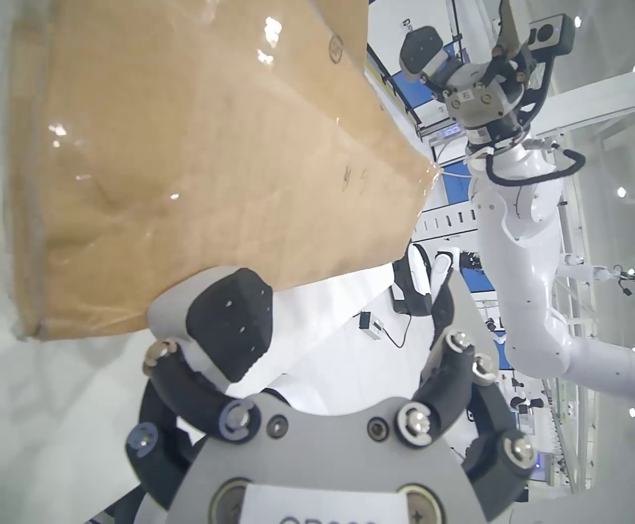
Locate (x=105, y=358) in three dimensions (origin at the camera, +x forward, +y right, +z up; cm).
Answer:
(18.0, -17.6, -7.7)

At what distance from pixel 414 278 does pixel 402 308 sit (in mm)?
340

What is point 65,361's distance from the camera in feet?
0.526

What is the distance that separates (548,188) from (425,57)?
215mm

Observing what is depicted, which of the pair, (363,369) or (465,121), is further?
(363,369)

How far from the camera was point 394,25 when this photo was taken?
8.136ft

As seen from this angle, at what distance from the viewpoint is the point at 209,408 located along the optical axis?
0.212ft

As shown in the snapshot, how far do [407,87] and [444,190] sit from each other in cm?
330.8

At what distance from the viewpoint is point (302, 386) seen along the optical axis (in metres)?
0.722

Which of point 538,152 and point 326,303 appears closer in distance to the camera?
point 538,152

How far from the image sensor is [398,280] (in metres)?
2.211

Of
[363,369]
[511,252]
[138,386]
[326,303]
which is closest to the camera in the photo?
[138,386]

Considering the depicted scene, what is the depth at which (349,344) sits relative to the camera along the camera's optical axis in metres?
1.594

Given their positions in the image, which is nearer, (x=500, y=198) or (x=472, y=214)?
(x=500, y=198)

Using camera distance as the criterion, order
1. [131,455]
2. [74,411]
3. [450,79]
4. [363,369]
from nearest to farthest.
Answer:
[131,455]
[74,411]
[450,79]
[363,369]

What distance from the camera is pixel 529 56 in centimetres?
18.7

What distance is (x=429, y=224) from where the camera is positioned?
2953 millimetres

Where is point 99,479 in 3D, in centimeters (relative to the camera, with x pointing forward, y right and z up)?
(16.2, -17.2, -16.6)

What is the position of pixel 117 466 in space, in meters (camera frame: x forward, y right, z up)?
(0.172, -0.165, -0.163)

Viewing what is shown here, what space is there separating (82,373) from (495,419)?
0.258 metres

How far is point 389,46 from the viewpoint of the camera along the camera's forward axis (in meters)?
2.802

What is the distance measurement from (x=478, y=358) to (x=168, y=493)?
0.334 feet

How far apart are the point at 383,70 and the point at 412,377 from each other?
401.0cm
